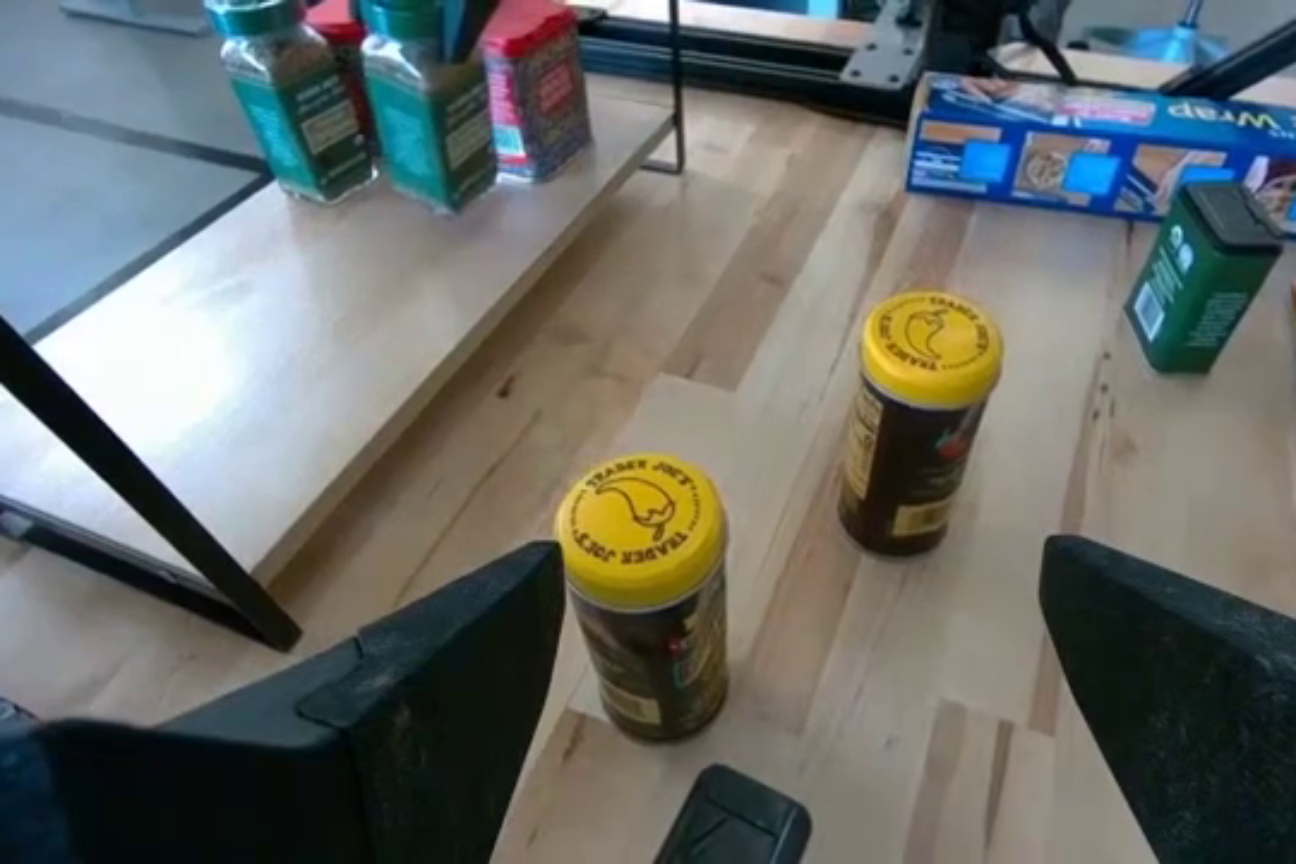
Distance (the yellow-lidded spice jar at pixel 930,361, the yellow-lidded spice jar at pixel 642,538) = 12 cm.
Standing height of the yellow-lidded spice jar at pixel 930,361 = 11 cm.
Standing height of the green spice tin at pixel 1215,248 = 8 cm.
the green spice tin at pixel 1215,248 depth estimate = 36 cm.
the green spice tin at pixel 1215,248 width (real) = 6 cm.
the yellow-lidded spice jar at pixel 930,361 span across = 5 cm.
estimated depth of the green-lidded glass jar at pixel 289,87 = 40 cm.
